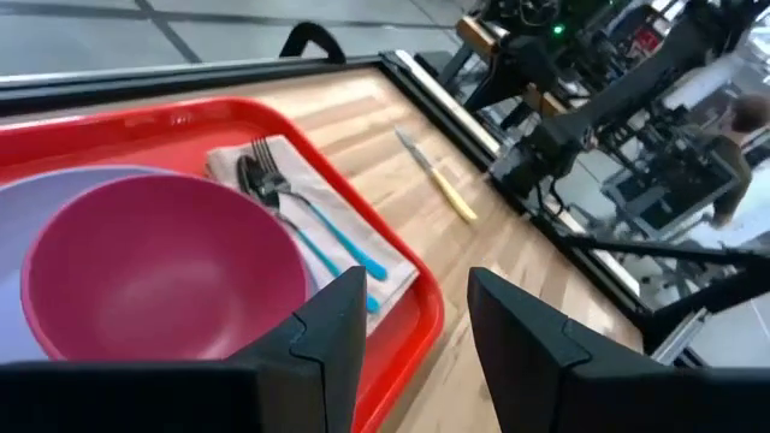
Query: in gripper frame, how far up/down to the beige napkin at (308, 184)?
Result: 6.0 cm down.
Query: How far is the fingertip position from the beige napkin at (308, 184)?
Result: 36.1 cm.
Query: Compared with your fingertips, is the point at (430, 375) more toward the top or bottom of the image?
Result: Bottom.
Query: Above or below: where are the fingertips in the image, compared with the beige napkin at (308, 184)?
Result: Below.
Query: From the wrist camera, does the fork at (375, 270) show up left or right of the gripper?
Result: Left.
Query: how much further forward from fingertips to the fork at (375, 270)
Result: 28.4 cm.
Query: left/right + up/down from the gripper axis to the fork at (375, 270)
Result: 2.4 cm left, 14.1 cm down.
